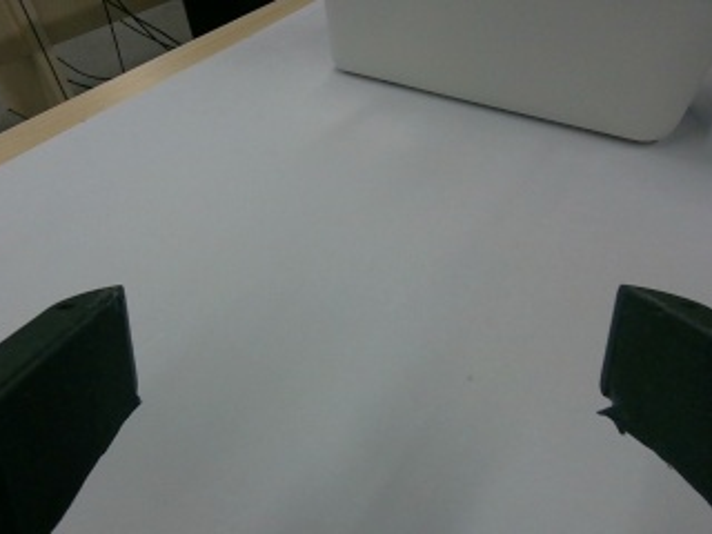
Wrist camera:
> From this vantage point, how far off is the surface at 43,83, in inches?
58.2
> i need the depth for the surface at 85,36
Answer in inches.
65.6
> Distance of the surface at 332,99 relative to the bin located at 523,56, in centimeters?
14.7
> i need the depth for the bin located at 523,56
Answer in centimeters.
32.6
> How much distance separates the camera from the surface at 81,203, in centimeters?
29.9
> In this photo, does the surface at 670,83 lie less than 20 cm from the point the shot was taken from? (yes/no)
no
